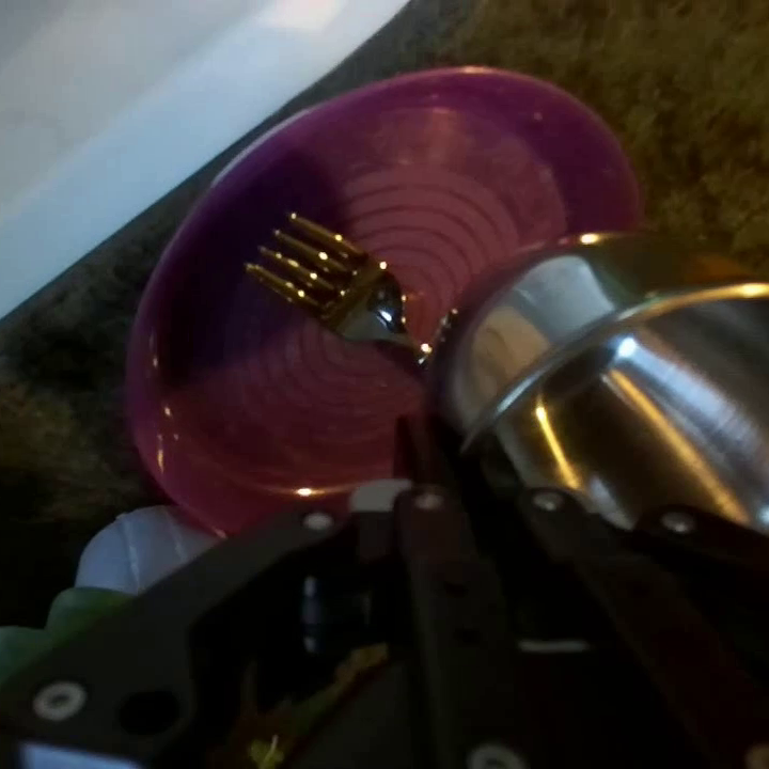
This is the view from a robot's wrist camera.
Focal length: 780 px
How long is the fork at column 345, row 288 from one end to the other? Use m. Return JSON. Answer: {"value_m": 0.056}
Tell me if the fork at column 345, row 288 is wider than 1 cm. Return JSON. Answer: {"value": true}
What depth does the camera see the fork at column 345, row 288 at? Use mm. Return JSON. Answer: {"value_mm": 251}
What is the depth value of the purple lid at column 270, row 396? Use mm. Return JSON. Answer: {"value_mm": 279}
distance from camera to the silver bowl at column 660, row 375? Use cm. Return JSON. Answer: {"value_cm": 18.8}
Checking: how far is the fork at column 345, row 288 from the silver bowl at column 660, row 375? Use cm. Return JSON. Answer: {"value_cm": 10.0}
